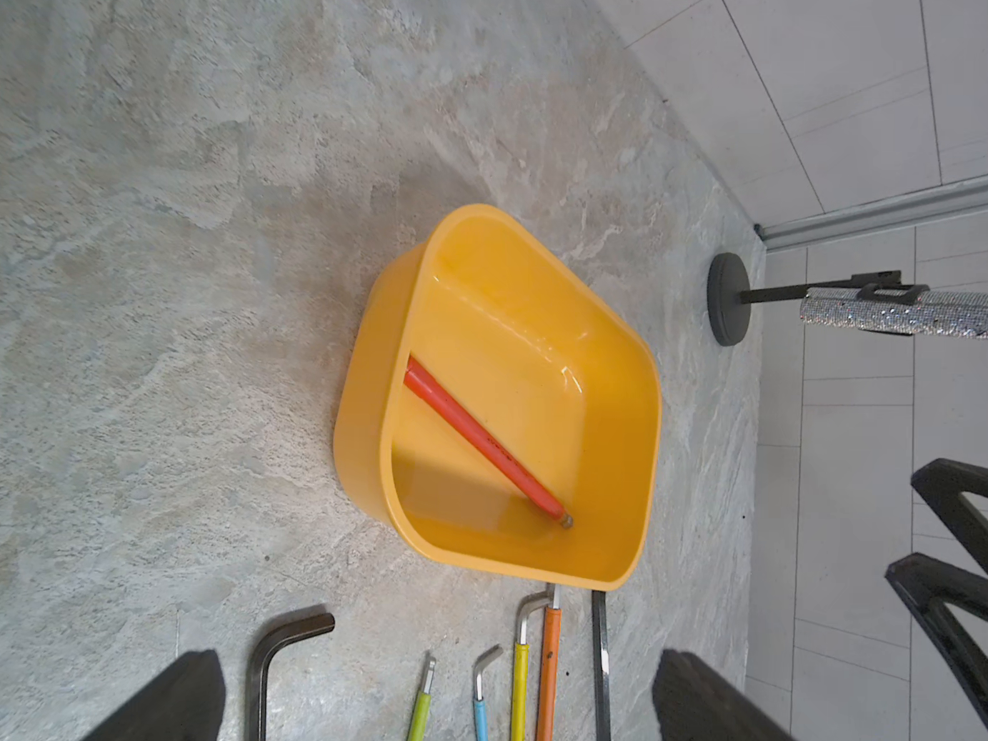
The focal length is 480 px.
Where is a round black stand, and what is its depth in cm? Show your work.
Location: (729, 314)
Endpoints: (729, 253), (729, 345)
Apparent span = 345 - 253 = 92 px
True span ~ 11.0 cm
Depth = focal length * true span / apparent span = 480 * 11.0 / 92 = 57.4 cm
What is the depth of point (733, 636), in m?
0.667
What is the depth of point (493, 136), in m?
0.329
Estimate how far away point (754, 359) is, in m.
0.724
